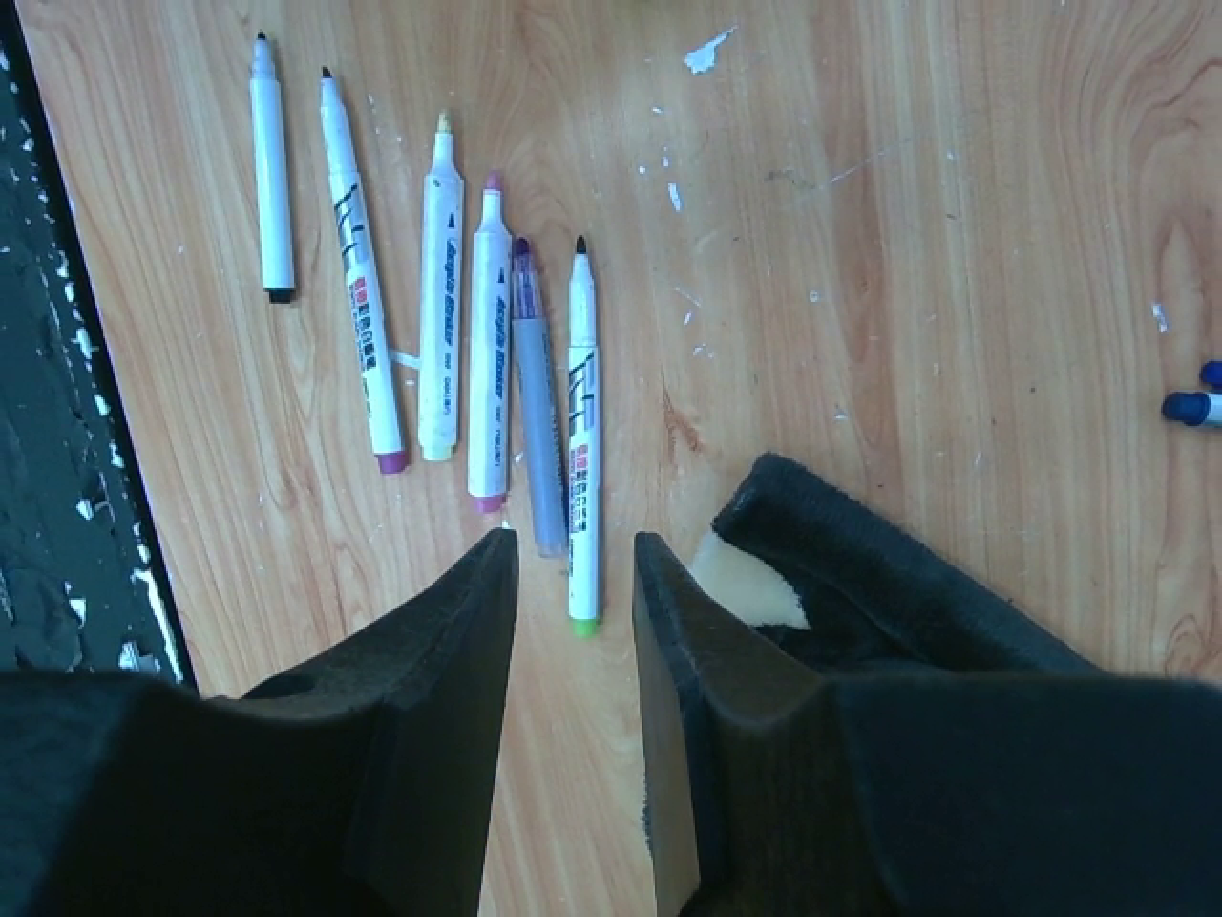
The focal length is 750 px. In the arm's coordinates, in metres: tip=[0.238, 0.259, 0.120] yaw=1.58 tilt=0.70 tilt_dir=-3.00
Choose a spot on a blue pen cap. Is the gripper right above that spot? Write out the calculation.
Blue pen cap: at (1186, 405)
Going straight down, the gripper lands at: (618, 456)
Gap right in the image: about 0.171 m
Gap up in the image: about 0.022 m
Image right, in the arm's axes = (cos(yaw), sin(yaw)) = (cos(1.58), sin(1.58)) = (-0.009, 1.000)
Image up, in the arm's axes = (-sin(yaw), cos(yaw)) = (-1.000, -0.009)
Move = gap right * image right + gap up * image up = 0.171 * (-0.009, 1.000) + 0.022 * (-1.000, -0.009) = (-0.024, 0.171) m
Target = tip + move = (0.238, 0.259) + (-0.024, 0.171) = (0.214, 0.430) m
Length of the move = sqrt((-0.024)^2 + 0.171^2) = 0.173 m
Lined up (within 0.02 m)? 0.173 >= 0.02, so no
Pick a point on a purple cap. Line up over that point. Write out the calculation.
Purple cap: at (392, 463)
Going straight down, the gripper lands at: (618, 456)
Gap right in the image: about -0.077 m
Gap up in the image: about -0.003 m
Image right, in the arm's axes = (cos(yaw), sin(yaw)) = (cos(1.58), sin(1.58)) = (-0.009, 1.000)
Image up, in the arm's axes = (-sin(yaw), cos(yaw)) = (-1.000, -0.009)
Move = gap right * image right + gap up * image up = -0.077 * (-0.009, 1.000) + (-0.003) * (-1.000, -0.009) = (0.004, -0.077) m
Target = tip + move = (0.238, 0.259) + (0.004, -0.077) = (0.242, 0.182) m
Length of the move = sqrt(0.004^2 + (-0.077)^2) = 0.077 m
Lined up already (within 0.02 m)? 0.077 >= 0.02, so no
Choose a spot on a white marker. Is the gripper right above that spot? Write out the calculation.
White marker: at (443, 182)
Going straight down, the gripper lands at: (618, 456)
Gap right in the image: about -0.055 m
Gap up in the image: about 0.089 m
Image right, in the arm's axes = (cos(yaw), sin(yaw)) = (cos(1.58), sin(1.58)) = (-0.009, 1.000)
Image up, in the arm's axes = (-sin(yaw), cos(yaw)) = (-1.000, -0.009)
Move = gap right * image right + gap up * image up = -0.055 * (-0.009, 1.000) + 0.089 * (-1.000, -0.009) = (-0.089, -0.056) m
Target = tip + move = (0.238, 0.259) + (-0.089, -0.056) = (0.149, 0.203) m
Length of the move = sqrt((-0.089)^2 + (-0.056)^2) = 0.105 m
Lined up (within 0.02 m)? 0.105 >= 0.02, so no
